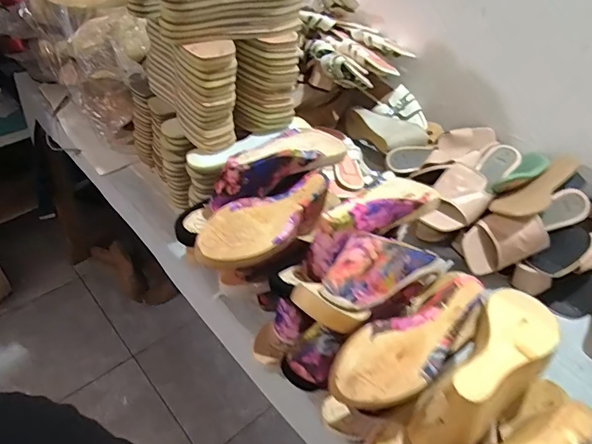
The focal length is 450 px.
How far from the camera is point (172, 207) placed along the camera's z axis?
0.897 m

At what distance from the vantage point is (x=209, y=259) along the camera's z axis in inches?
20.72

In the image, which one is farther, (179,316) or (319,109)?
(179,316)

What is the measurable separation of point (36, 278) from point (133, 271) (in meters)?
0.394

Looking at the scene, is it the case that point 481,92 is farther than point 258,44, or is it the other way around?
point 481,92

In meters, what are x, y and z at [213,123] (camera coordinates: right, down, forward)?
(-0.136, -0.161, 0.721)

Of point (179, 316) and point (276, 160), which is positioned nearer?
point (276, 160)

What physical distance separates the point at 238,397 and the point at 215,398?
7.5 cm

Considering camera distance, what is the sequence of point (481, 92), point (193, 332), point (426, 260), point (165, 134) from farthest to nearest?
point (193, 332) → point (481, 92) → point (165, 134) → point (426, 260)

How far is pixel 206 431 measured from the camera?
1.320 metres

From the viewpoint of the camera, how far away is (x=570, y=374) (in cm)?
72.9

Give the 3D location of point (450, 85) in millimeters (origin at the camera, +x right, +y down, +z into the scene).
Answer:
(353, -313, 1052)

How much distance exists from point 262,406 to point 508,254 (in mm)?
883

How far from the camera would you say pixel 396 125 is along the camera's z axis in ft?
3.406

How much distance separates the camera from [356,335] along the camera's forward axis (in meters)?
0.478

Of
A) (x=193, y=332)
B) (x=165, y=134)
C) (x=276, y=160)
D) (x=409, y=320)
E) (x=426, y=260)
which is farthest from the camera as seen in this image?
(x=193, y=332)

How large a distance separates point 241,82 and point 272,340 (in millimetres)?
420

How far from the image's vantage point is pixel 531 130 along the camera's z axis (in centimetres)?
97.4

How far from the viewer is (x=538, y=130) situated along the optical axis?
37.86 inches

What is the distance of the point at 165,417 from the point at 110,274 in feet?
2.023

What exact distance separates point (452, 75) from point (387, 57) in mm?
157

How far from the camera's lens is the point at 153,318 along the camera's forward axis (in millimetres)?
1574

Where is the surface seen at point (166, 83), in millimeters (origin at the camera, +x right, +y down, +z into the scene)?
(-233, -248, 789)
